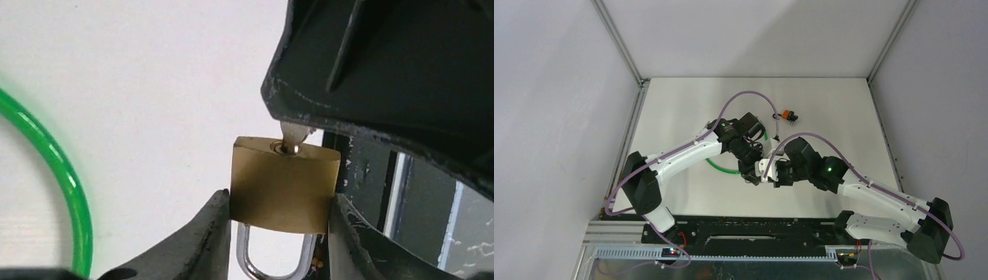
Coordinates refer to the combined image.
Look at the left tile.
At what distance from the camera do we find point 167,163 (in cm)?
27.9

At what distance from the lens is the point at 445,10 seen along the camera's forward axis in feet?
0.218

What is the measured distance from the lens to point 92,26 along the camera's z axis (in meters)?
0.247

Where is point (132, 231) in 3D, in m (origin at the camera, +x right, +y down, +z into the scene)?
(-0.081, 0.066, 0.285)

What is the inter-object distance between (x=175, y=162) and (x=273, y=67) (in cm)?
17.5

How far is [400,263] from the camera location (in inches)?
3.04

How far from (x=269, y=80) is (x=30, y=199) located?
210 millimetres

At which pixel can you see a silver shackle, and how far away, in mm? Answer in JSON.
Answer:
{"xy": [272, 261], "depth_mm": 322}

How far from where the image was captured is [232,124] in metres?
0.284

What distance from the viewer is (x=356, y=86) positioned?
3.52 inches

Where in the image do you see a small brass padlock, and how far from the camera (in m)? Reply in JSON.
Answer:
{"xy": [285, 185], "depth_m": 0.129}

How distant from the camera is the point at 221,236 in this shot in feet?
0.360

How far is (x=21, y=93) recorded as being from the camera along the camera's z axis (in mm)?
247

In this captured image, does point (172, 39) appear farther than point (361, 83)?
Yes

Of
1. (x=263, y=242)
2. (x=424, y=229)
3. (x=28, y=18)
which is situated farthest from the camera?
(x=424, y=229)

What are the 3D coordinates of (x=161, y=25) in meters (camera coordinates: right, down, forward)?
(-0.053, -0.072, 0.256)

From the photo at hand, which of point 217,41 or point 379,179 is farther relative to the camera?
point 379,179

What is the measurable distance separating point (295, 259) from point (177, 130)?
0.149 meters
